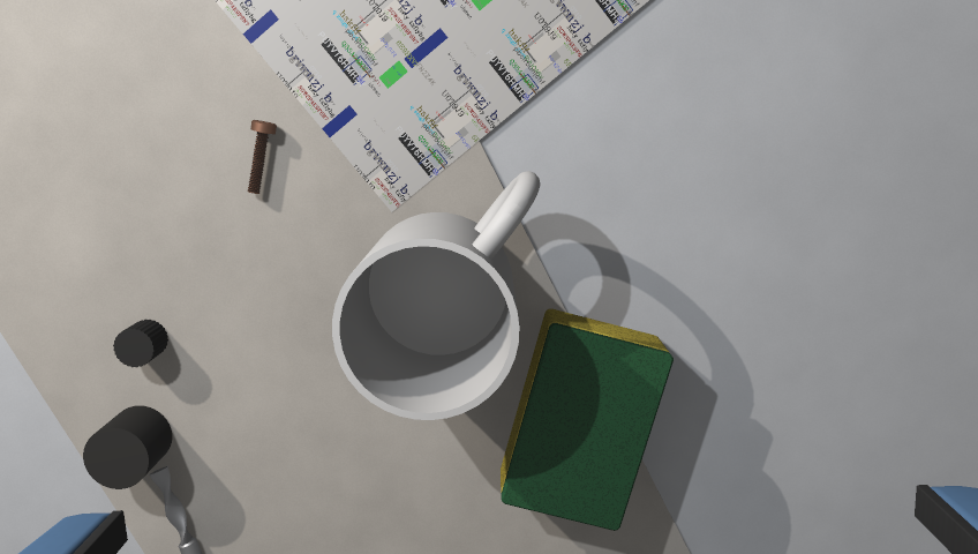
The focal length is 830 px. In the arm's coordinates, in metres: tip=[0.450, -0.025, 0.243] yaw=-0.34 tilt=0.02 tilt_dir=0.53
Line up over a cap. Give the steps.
Cap: pixel (141, 343)
Going straight down, the gripper lands at: (497, 236)
Error right in the image ≈ -0.170 m
Error up in the image ≈ -0.052 m
Image right, in the arm's axes = (cos(yaw), sin(yaw)) = (cos(-0.34), sin(-0.34)) = (0.943, -0.333)
Image up, in the arm's axes = (-sin(yaw), cos(yaw)) = (0.333, 0.943)
Move = error right * image right + error up * image up = -0.170 * (0.943, -0.333) + (-0.052) * (0.333, 0.943) = (-0.178, 0.008) m
Target = tip + move = (0.450, -0.025) + (-0.178, 0.008) = (0.272, -0.017) m
Length of the move = sqrt((-0.178)^2 + 0.008^2) = 0.178 m
Lined up before the move (within 0.02 m)? 0.178 >= 0.02, so no
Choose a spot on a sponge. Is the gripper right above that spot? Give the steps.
Sponge: pixel (584, 419)
Going straight down, the gripper lands at: (497, 236)
Error right in the image ≈ 0.036 m
Error up in the image ≈ -0.093 m
Image right, in the arm's axes = (cos(yaw), sin(yaw)) = (cos(-0.34), sin(-0.34)) = (0.943, -0.333)
Image up, in the arm's axes = (-sin(yaw), cos(yaw)) = (0.333, 0.943)
Move = error right * image right + error up * image up = 0.036 * (0.943, -0.333) + (-0.093) * (0.333, 0.943) = (0.003, -0.100) m
Target = tip + move = (0.450, -0.025) + (0.003, -0.100) = (0.453, -0.125) m
Length of the move = sqrt(0.003^2 + (-0.100)^2) = 0.100 m
Lined up (within 0.02 m)? 0.100 >= 0.02, so no
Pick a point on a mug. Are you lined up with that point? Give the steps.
Mug: pixel (434, 311)
Going straight down, the gripper lands at: (497, 236)
Error right in the image ≈ -0.032 m
Error up in the image ≈ -0.046 m
Image right, in the arm's axes = (cos(yaw), sin(yaw)) = (cos(-0.34), sin(-0.34)) = (0.943, -0.333)
Image up, in the arm's axes = (-sin(yaw), cos(yaw)) = (0.333, 0.943)
Move = error right * image right + error up * image up = -0.032 * (0.943, -0.333) + (-0.046) * (0.333, 0.943) = (-0.045, -0.033) m
Target = tip + move = (0.450, -0.025) + (-0.045, -0.033) = (0.405, -0.058) m
Length of the move = sqrt((-0.045)^2 + (-0.033)^2) = 0.056 m
Lined up (within 0.02 m)? 0.056 >= 0.02, so no
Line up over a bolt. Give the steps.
Bolt: pixel (260, 152)
Going straight down, the gripper lands at: (497, 236)
Error right in the image ≈ -0.108 m
Error up in the image ≈ 0.034 m
Image right, in the arm's axes = (cos(yaw), sin(yaw)) = (cos(-0.34), sin(-0.34)) = (0.943, -0.333)
Image up, in the arm's axes = (-sin(yaw), cos(yaw)) = (0.333, 0.943)
Move = error right * image right + error up * image up = -0.108 * (0.943, -0.333) + 0.034 * (0.333, 0.943) = (-0.091, 0.068) m
Target = tip + move = (0.450, -0.025) + (-0.091, 0.068) = (0.359, 0.043) m
Length of the move = sqrt((-0.091)^2 + 0.068^2) = 0.114 m
Lined up before the move (within 0.02 m)? 0.114 >= 0.02, so no
